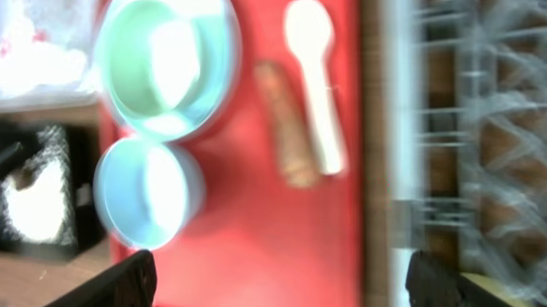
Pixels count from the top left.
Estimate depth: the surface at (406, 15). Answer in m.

0.188 meters.

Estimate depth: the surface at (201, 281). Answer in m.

0.373 meters.

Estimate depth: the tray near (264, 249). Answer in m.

0.339 meters.

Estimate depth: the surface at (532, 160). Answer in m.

0.235 meters.

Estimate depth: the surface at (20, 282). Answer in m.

0.522 meters.

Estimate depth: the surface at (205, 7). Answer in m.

0.323 meters.

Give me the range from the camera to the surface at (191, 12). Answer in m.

0.332 meters.

